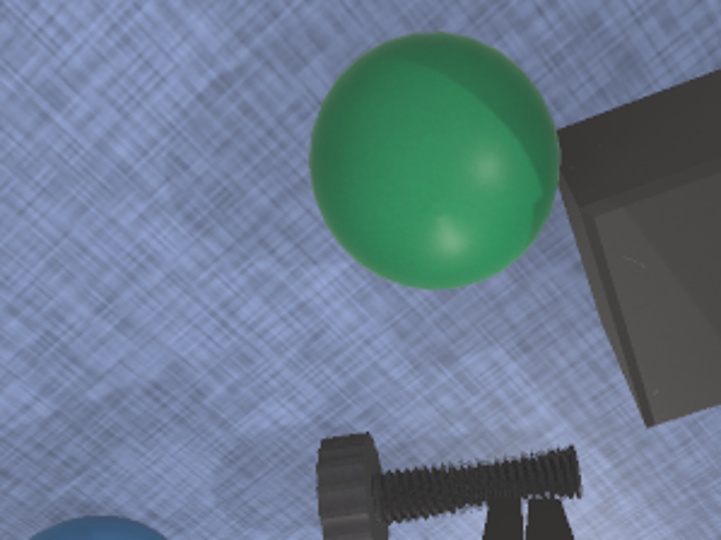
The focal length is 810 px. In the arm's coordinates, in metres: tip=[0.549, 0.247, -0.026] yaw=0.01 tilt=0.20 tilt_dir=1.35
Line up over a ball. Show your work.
Ball: pixel (435, 160)
Where the gripper would land: (487, 307)
Offset right in the image ≈ -0.011 m
Offset up in the image ≈ 0.042 m
Image right, in the arm's axes = (cos(yaw), sin(yaw)) = (cos(0.01), sin(0.01)) = (1.000, 0.010)
Image up, in the arm's axes = (-sin(yaw), cos(yaw)) = (-0.010, 1.000)
Move = offset right · image right + offset up · image up = -0.011 · (1.000, 0.010) + 0.042 · (-0.010, 1.000) = (-0.011, 0.042) m
New position = tip + move = (0.549, 0.247) + (-0.011, 0.042) = (0.538, 0.289) m
Distance to move = √((-0.011)² + 0.042²) = 0.043 m
Lined up to begin with (within 0.02 m)? 0.043 ≥ 0.02, so no
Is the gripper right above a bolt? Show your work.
Bolt: pixel (418, 495)
Where the gripper would land: (487, 307)
Offset right in the image ≈ -0.014 m
Offset up in the image ≈ -0.034 m
Image right, in the arm's axes = (cos(yaw), sin(yaw)) = (cos(0.01), sin(0.01)) = (1.000, 0.010)
Image up, in the arm's axes = (-sin(yaw), cos(yaw)) = (-0.010, 1.000)
Move = offset right · image right + offset up · image up = -0.014 · (1.000, 0.010) + (-0.034) · (-0.010, 1.000) = (-0.014, -0.034) m
New position = tip + move = (0.549, 0.247) + (-0.014, -0.034) = (0.535, 0.213) m
Distance to move = √((-0.014)² + (-0.034)²) = 0.037 m
Lined up (within 0.02 m)? 0.037 ≥ 0.02, so no
